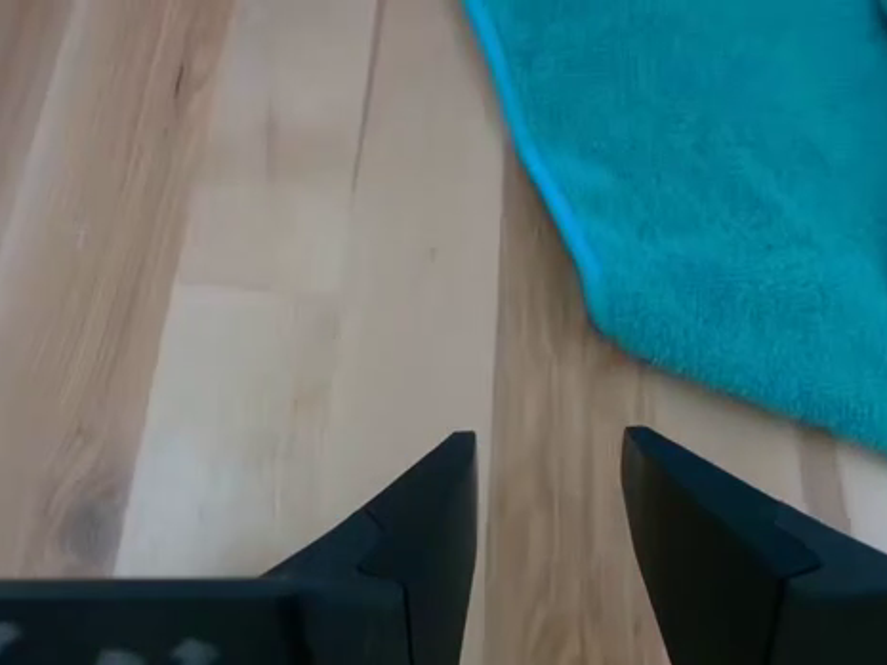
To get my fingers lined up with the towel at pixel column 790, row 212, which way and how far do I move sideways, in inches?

3.4 inches to the right.

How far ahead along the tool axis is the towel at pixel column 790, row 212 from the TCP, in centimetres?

10.6 centimetres.

